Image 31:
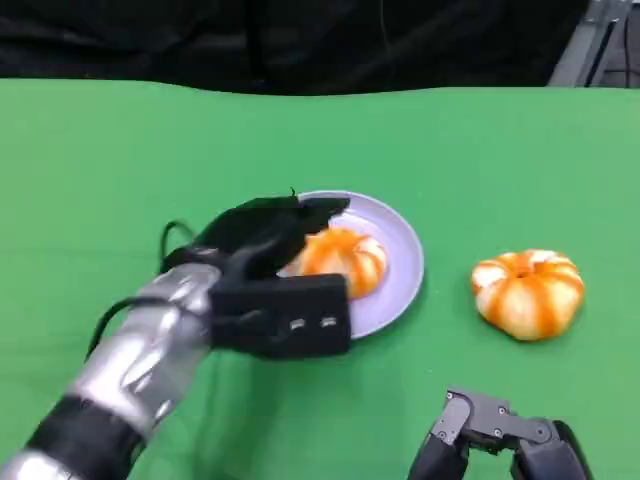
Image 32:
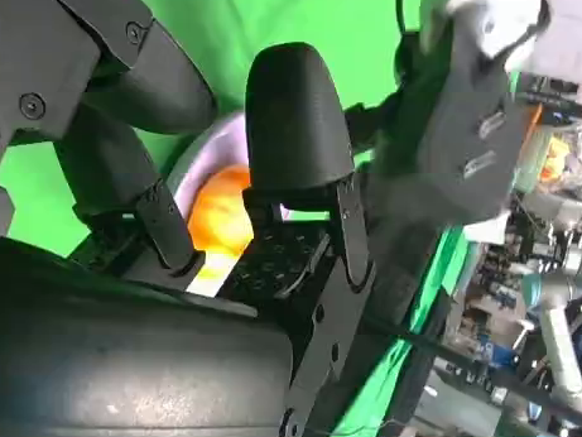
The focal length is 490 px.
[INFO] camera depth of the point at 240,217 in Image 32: 31 cm
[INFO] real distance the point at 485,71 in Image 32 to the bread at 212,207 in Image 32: 17 cm
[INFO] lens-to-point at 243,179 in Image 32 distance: 33 cm
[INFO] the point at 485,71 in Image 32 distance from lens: 21 cm
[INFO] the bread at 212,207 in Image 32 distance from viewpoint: 31 cm
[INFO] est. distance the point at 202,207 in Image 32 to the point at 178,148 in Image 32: 4 cm
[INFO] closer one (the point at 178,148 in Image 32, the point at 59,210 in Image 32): The point at 59,210 in Image 32
